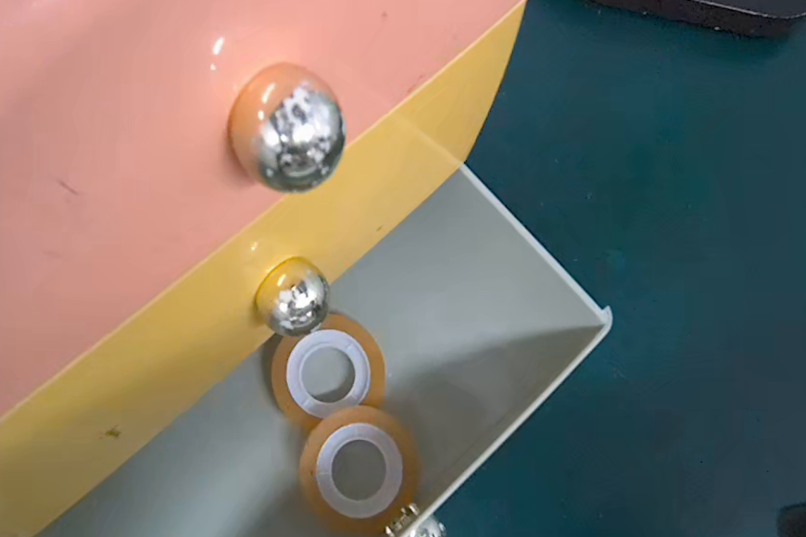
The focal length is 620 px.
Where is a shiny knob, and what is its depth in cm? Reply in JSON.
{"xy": [286, 124], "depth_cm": 11.4}
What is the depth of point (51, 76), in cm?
8.6
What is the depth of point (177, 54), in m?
0.098
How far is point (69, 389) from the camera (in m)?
0.143
